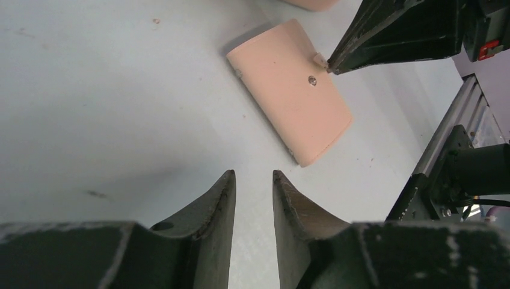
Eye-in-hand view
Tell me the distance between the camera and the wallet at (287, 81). 198 mm
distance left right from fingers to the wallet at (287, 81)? 26 mm to the right
